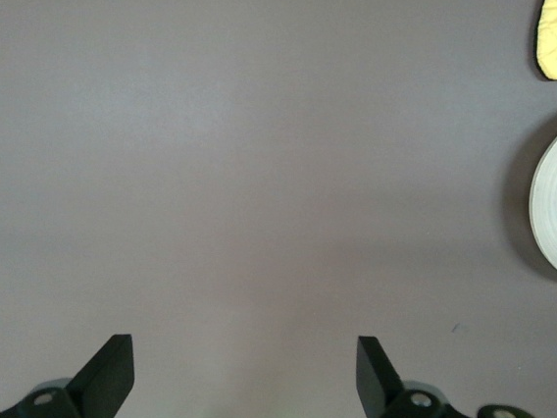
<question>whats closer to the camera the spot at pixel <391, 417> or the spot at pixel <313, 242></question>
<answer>Going with the spot at pixel <391, 417>.</answer>
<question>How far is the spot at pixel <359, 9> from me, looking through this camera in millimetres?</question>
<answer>583mm.</answer>
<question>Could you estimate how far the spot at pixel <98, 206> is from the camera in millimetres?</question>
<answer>Close to 641mm.</answer>
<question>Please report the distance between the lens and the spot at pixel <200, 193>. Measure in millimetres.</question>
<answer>The depth is 633mm.</answer>
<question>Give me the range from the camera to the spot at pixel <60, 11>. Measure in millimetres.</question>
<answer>592mm or so.</answer>
